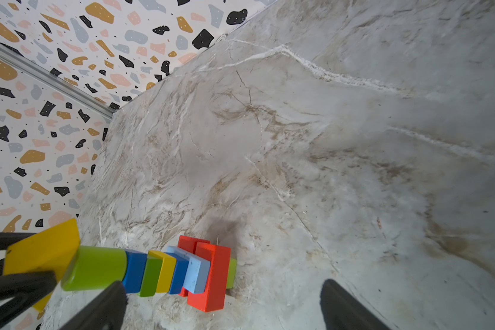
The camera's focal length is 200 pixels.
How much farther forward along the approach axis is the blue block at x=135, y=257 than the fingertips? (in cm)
The blue block at x=135, y=257: 6.4 centimeters.
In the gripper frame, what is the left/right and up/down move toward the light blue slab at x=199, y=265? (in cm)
It's 2.3 centimeters left and 7.6 centimeters down in the gripper's frame.
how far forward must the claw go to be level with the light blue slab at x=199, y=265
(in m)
0.080 meters in the pointing direction.
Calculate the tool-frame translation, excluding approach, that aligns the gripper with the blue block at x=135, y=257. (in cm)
The in-plane displacement from the gripper axis to the blue block at x=135, y=257 amounts to 7.4 centimeters left and 4.9 centimeters down.
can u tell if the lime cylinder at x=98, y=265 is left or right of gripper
Going by the photo, left.
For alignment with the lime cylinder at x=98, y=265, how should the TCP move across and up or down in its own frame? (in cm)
The alignment correction needed for the lime cylinder at x=98, y=265 in the gripper's frame is 9.4 centimeters left and 3.7 centimeters down.
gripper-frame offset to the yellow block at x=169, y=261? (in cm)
The TCP reaches the yellow block at x=169, y=261 after a tool-frame translation of 5.1 centimeters left, 6.9 centimeters down and 7.8 centimeters forward.
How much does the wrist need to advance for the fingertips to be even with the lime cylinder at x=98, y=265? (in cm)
4.7 centimeters more.
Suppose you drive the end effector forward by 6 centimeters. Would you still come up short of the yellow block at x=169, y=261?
yes
